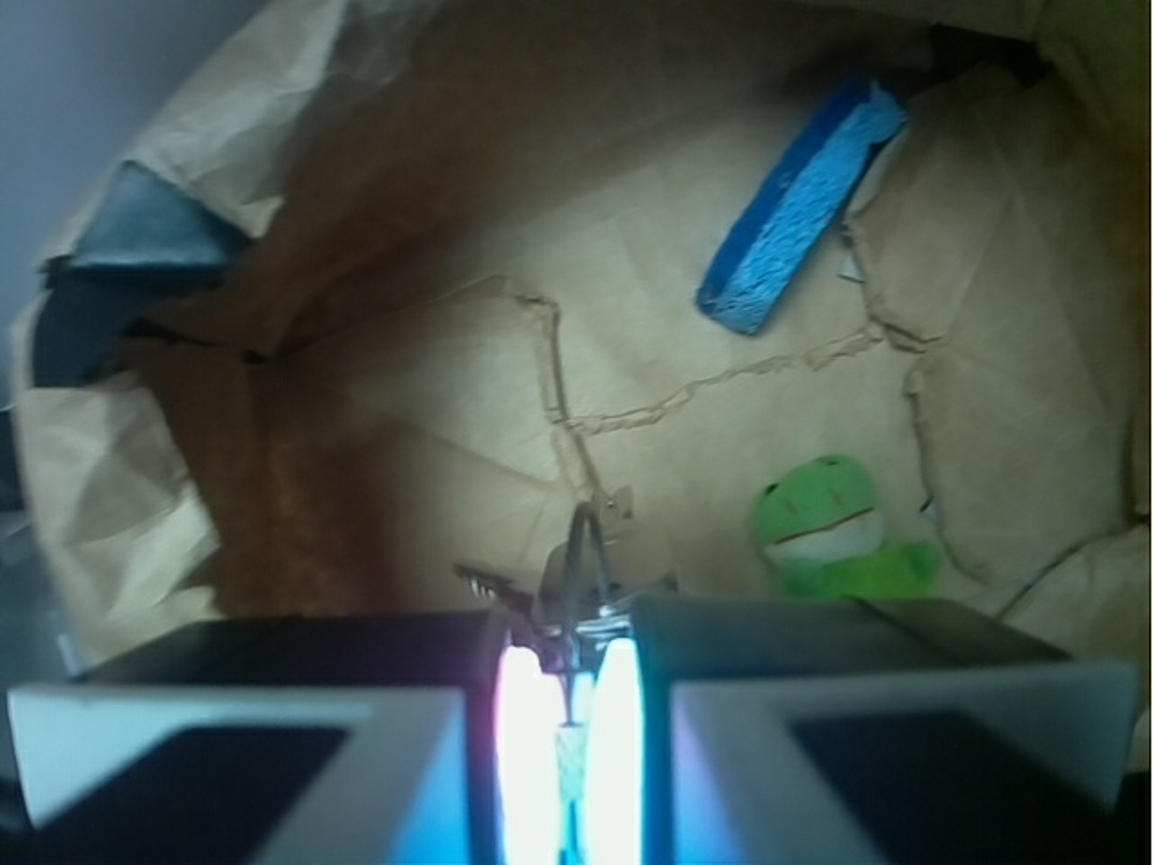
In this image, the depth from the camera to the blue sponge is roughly 156 mm.
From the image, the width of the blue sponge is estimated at 22 mm.
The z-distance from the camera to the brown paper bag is 198 mm.
